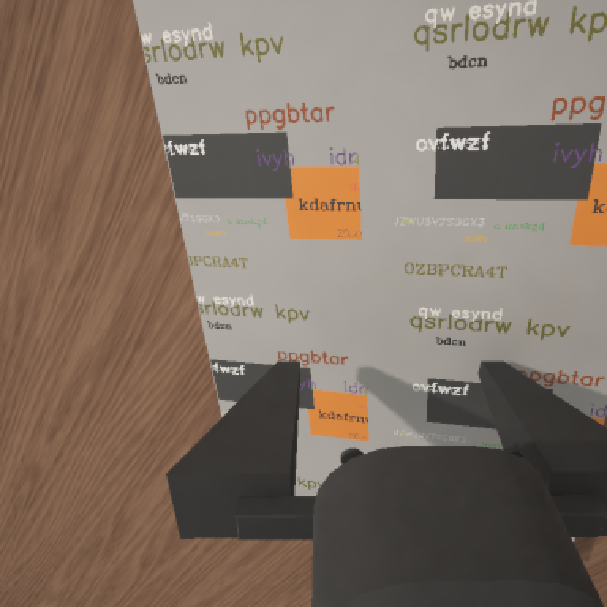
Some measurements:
Going 1 in along the direction the fingers point: short of the book located at (416, 198) still?

no

left or right to line up w/ the spot at (239, 211)?

left

Tell me whether the spot at (290, 576) or the spot at (334, 207) is closer to the end effector's fingertips.

the spot at (334, 207)

How far in the gripper's pointing direction does the spot at (239, 211) lie beyond the fingertips? A rough figure will do.

1 in

pointing at the book located at (416, 198): required horizontal and vertical move
A rough figure will do.

right: 0 in, up: 2 in

In the wrist camera's image, what's the vertical gap between the spot at (239, 211) and the gripper's pointing direction? A rough figure will do.

up: 2 in

